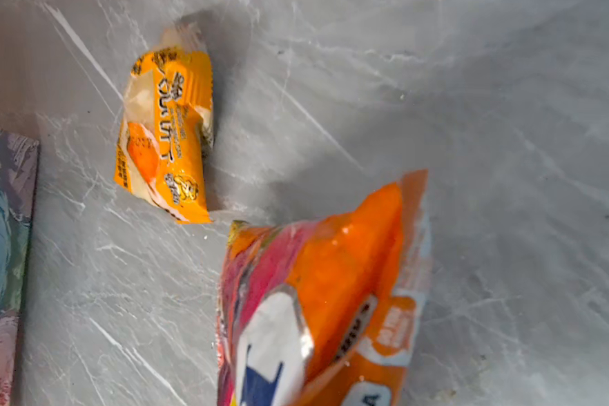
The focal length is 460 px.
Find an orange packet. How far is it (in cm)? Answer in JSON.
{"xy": [164, 141], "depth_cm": 22.3}
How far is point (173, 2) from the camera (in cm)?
25.2
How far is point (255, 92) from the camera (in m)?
0.227
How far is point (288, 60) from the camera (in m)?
0.217
